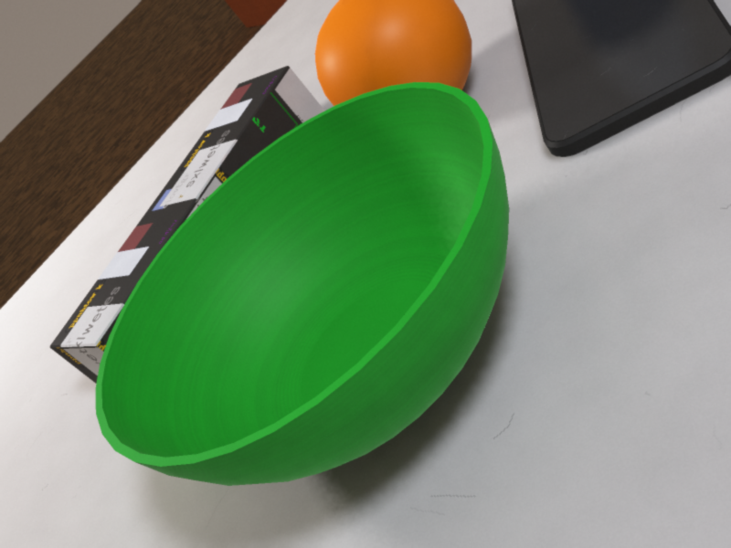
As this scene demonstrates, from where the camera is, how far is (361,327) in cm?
33.3

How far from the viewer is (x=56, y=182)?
3.318m

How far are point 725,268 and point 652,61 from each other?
0.362 feet

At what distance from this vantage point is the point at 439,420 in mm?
279

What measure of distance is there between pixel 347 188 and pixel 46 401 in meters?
0.228

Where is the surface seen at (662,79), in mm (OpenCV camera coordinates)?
(109, -72, 317)

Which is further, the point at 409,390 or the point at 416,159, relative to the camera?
the point at 416,159

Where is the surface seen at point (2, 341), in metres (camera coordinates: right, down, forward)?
(-0.243, 0.045, 0.574)

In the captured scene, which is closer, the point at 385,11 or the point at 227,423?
the point at 227,423

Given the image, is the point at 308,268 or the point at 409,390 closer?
the point at 409,390

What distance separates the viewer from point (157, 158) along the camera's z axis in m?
0.637

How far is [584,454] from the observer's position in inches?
9.34

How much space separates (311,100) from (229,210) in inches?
5.96

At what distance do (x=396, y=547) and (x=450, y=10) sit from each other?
242 mm

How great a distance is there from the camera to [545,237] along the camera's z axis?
309 millimetres

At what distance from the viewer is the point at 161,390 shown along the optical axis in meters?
0.321

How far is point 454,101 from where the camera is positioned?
29.2cm
